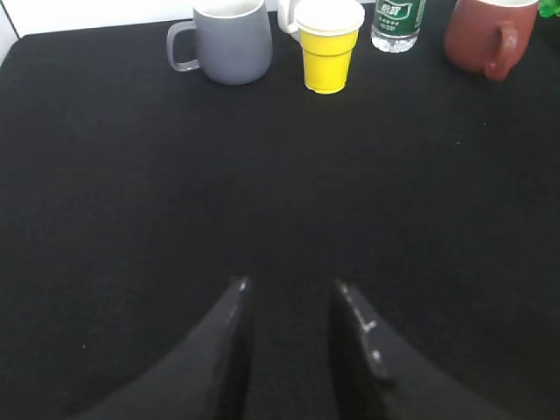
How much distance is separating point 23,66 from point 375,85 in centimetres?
42.7

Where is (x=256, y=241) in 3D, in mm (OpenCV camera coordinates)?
(-19, 37, 344)

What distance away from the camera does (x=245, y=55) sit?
0.466m

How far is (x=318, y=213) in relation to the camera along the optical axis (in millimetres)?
362

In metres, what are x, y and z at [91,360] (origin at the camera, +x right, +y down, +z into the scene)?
(-0.123, 0.107, 0.284)

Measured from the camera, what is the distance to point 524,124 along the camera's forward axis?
435mm

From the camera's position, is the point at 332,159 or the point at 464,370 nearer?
the point at 464,370

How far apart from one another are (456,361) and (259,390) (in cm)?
12.6

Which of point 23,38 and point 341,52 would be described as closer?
point 341,52

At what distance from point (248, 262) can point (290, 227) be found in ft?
0.153

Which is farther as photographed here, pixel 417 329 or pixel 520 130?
pixel 520 130

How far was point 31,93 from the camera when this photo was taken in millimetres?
492

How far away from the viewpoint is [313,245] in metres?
0.339

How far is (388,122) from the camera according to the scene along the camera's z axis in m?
0.443

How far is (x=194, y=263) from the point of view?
0.331 meters

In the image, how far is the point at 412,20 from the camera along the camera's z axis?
1.675 feet

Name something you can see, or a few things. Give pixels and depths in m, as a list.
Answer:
- gray cup (233,39): 0.452 m

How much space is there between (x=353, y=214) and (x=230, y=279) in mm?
116
